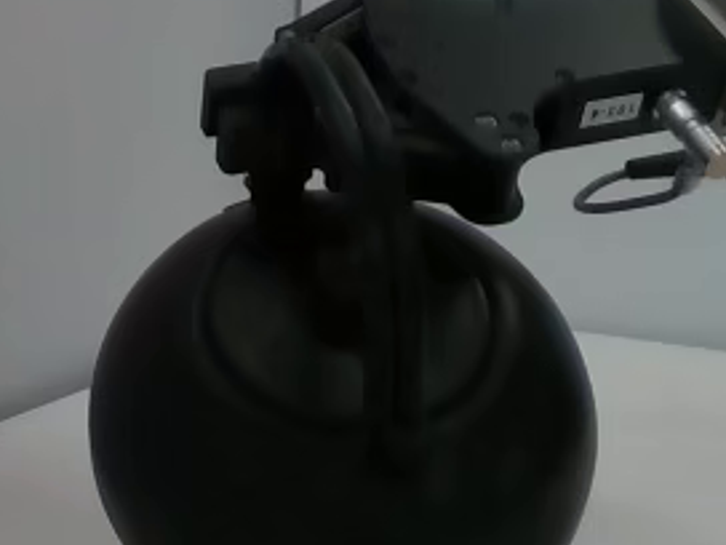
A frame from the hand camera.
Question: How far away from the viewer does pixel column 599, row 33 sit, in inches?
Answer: 16.7 inches or so.

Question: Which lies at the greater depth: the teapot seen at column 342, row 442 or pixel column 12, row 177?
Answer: Pixel column 12, row 177 sits farther back.

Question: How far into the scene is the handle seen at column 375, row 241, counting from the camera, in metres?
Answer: Roughly 0.360 metres from the viewpoint.

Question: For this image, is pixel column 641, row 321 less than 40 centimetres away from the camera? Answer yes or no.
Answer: no

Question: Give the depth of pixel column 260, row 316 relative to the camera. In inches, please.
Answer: About 15.0 inches.

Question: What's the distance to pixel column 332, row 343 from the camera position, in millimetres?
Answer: 377 millimetres.

